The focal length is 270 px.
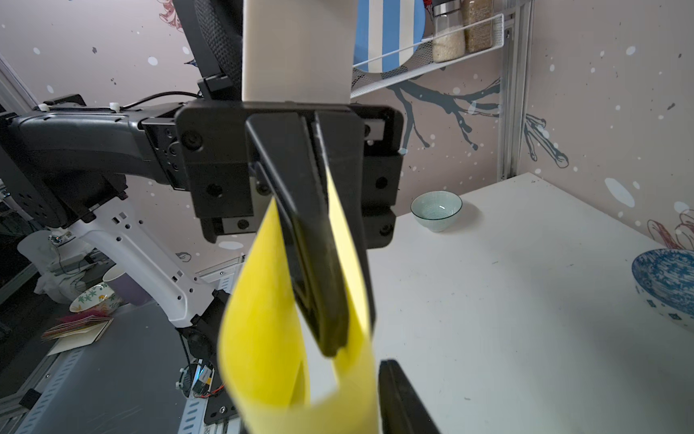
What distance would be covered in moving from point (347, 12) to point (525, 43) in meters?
0.714

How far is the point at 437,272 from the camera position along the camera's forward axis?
558mm

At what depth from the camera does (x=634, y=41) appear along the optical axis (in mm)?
457

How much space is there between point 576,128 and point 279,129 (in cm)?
72.6

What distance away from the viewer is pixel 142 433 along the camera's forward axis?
44.2 cm

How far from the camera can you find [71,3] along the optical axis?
46.9 centimetres

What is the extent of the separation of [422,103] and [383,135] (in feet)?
2.009

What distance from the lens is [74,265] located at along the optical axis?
1.097 m

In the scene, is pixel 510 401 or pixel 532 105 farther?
pixel 532 105

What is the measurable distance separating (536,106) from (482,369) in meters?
0.591

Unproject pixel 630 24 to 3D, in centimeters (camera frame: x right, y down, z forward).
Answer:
(45.9, -29.1, 45.5)

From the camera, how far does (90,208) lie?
32.7 centimetres

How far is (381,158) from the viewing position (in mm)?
143

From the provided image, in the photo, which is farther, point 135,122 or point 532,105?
point 532,105

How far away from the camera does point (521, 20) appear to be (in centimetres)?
61.1

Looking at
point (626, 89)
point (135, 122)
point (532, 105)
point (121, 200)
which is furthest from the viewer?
point (532, 105)

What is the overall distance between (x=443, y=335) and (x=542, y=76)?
587 mm

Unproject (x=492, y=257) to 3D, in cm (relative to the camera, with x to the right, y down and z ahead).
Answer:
(29.1, 7.5, 55.3)

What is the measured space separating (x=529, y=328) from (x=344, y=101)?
1.505 feet

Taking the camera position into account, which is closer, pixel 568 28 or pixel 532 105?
pixel 568 28

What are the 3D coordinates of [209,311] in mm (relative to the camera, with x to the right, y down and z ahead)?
(-229, 147, 441)

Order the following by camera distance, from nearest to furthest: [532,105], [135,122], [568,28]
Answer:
[135,122]
[568,28]
[532,105]

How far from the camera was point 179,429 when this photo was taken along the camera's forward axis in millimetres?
432
